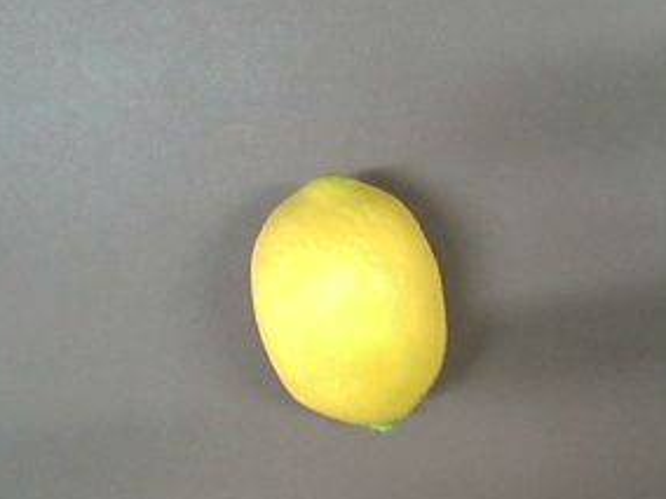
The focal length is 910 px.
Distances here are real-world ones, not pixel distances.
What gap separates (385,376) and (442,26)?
0.124 meters

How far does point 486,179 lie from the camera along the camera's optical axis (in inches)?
12.84

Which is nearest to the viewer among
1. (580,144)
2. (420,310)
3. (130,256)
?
(420,310)

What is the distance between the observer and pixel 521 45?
0.318 m

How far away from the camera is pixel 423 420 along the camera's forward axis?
0.342 metres

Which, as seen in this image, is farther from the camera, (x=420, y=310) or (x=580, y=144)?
(x=580, y=144)

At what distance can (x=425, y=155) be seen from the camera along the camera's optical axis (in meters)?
0.327

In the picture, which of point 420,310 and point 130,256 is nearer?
point 420,310

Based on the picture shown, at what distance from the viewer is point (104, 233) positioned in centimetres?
34.2

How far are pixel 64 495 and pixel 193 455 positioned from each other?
5.5 cm

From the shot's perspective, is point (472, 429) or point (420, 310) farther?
point (472, 429)

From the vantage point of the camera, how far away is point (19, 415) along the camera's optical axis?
14.01 inches

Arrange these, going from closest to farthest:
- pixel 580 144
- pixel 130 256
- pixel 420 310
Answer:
pixel 420 310, pixel 580 144, pixel 130 256

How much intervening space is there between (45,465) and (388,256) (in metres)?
0.173

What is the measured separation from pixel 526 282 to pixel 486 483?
0.265ft

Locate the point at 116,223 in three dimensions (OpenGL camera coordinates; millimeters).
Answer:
(-79, 9, -341)

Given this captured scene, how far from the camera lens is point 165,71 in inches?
13.00

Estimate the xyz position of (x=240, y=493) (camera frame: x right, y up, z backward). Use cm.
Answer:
(-3.6, -9.5, -35.3)

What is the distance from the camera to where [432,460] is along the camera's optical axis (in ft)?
1.130

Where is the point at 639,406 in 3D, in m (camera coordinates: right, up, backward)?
(0.116, -0.060, -0.334)

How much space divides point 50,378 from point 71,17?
133 mm

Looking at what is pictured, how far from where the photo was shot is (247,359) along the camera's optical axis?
34.5 centimetres

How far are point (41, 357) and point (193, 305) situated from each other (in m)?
0.063
